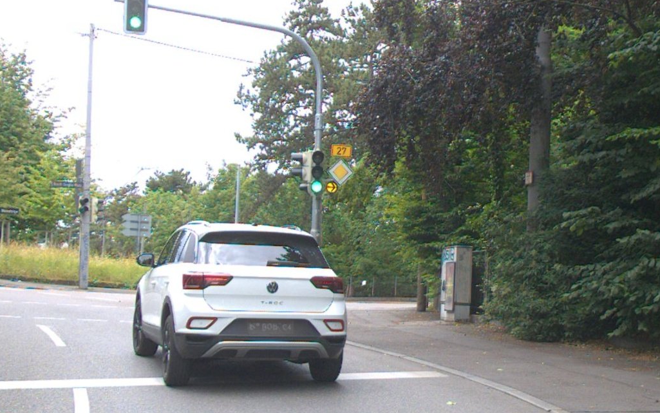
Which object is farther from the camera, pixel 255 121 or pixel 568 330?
pixel 255 121

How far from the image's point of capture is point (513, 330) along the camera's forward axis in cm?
1680

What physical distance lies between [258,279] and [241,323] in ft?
1.32

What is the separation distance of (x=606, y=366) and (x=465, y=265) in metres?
7.43

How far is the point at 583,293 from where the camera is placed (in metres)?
14.2

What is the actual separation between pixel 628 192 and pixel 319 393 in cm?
591

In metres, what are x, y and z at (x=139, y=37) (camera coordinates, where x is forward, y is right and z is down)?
(20.52, -3.62, -3.10)

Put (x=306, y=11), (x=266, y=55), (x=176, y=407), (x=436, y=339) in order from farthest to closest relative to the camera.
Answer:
1. (x=306, y=11)
2. (x=266, y=55)
3. (x=436, y=339)
4. (x=176, y=407)

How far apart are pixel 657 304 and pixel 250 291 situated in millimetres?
5640

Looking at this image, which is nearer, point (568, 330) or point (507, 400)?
point (507, 400)

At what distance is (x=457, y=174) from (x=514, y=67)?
8.08 meters

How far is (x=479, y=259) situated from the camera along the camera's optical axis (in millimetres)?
19878

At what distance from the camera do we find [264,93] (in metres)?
64.1

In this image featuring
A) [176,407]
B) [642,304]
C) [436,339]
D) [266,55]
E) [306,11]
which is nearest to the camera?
[176,407]

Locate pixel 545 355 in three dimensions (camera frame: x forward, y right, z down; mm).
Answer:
(13320, 2796, 1851)

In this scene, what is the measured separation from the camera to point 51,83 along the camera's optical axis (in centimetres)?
5878

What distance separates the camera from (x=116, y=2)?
20549 millimetres

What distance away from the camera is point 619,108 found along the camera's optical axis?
14625 mm

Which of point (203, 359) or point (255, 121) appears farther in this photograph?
point (255, 121)

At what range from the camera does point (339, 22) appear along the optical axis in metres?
63.9

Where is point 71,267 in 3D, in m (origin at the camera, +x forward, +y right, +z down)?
(40.25, -9.63, 2.18)

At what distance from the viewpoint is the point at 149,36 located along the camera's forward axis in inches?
809

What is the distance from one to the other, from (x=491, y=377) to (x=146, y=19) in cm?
1184
